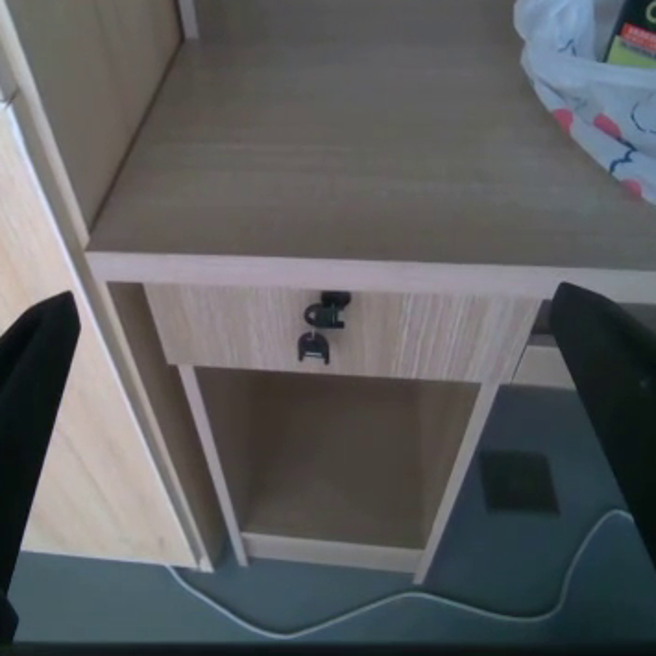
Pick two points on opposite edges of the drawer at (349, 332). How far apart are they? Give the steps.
Actual span ≈ 27.0 cm
Endpoints: (158, 324), (525, 340)
Span in pixels = √((525 − 158)² + (340 − 324)²) = 367 px
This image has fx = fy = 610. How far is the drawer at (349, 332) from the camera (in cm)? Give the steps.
Depth = focal length × actual span ÷ span in pixels = 610 × 27.0 ÷ 367 = 44.9 cm
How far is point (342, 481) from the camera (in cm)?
87.0
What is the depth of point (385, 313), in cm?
42.4
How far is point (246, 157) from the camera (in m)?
0.45
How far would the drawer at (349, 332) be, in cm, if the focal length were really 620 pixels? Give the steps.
Depth = focal length × actual span ÷ span in pixels = 620 × 27.0 ÷ 367 = 45.6 cm
